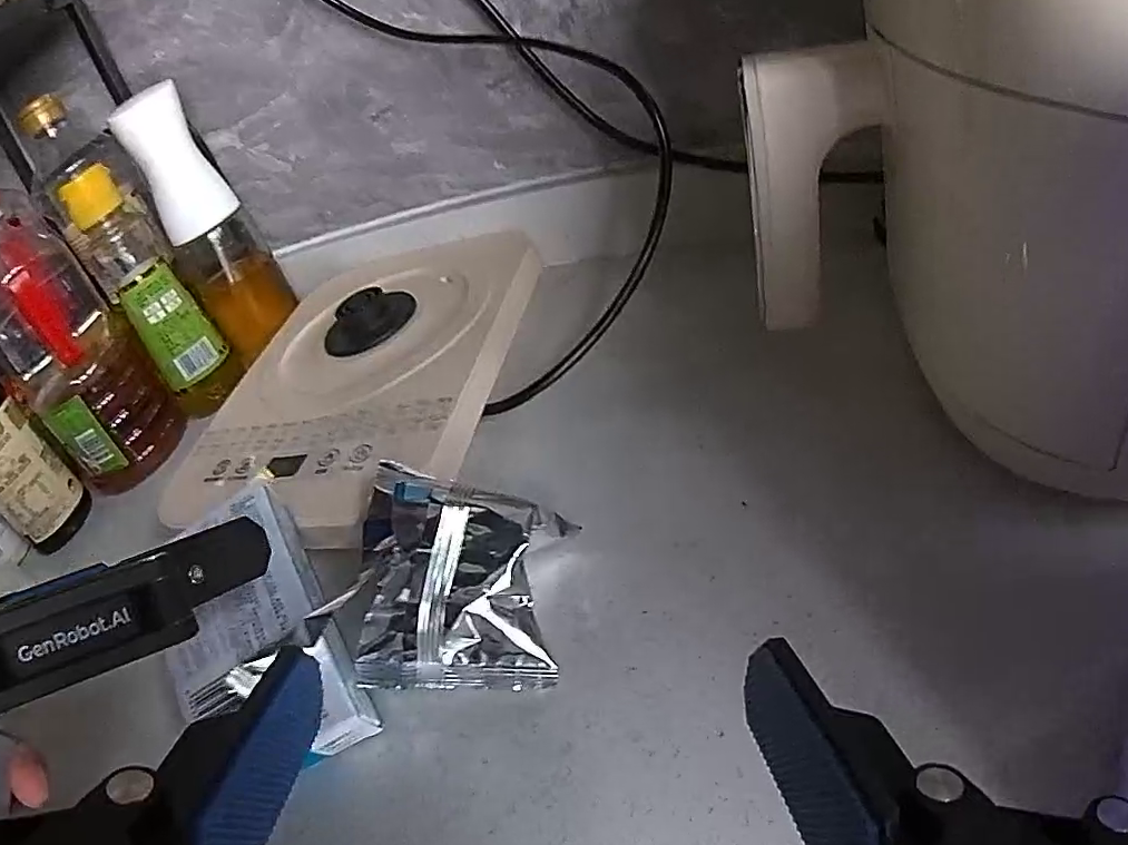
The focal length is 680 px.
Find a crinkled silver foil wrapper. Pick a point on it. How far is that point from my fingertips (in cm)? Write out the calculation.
Where the fingertips would meet: at (535, 654), depth ≈ 12.9 cm
Crinkled silver foil wrapper: at (451, 609), depth ≈ 20.4 cm
Ahead = object depth - fingertip depth = 20.4 - 12.9 = 7.5 cm
Right of the fingertips ≈ -2.5 cm
Down from the fingertips ≈ 0.7 cm
Straight-line distance = √(ahead² + right² + down²) = √(7.5² + (-2.5)² + 0.7²) = 7.9 cm
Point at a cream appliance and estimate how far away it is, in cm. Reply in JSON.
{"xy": [1058, 167], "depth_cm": 11.7}
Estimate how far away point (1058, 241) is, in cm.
13.0
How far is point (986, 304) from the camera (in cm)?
16.9
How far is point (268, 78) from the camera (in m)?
0.363
